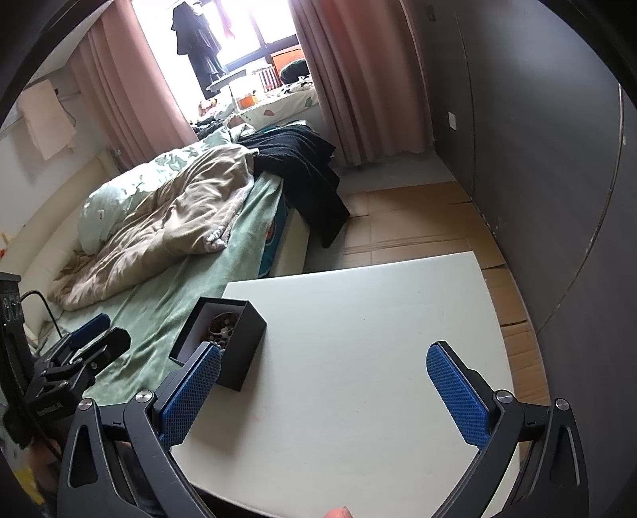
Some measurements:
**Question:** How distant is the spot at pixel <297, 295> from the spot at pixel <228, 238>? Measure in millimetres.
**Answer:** 309 millimetres

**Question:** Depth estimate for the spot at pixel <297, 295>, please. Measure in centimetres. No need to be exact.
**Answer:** 38 centimetres

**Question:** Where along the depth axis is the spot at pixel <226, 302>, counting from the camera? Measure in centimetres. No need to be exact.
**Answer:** 35 centimetres

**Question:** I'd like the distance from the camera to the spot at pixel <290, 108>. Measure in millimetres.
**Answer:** 1415 millimetres

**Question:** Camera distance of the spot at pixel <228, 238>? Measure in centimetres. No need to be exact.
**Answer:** 59 centimetres

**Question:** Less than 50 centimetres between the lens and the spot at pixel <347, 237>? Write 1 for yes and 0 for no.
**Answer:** 0

